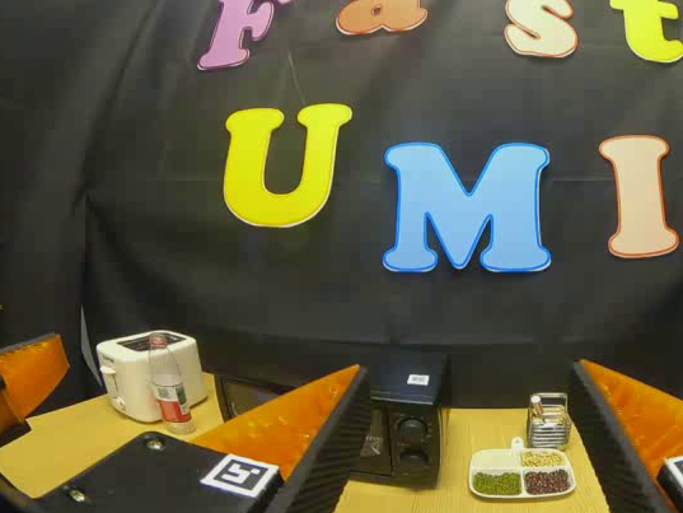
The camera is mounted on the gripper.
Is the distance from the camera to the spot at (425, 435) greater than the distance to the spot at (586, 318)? no
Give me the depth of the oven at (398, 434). around 0.525 meters
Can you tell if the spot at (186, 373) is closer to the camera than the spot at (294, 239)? yes
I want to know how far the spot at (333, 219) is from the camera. around 0.950 meters
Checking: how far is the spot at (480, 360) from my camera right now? around 0.835 meters
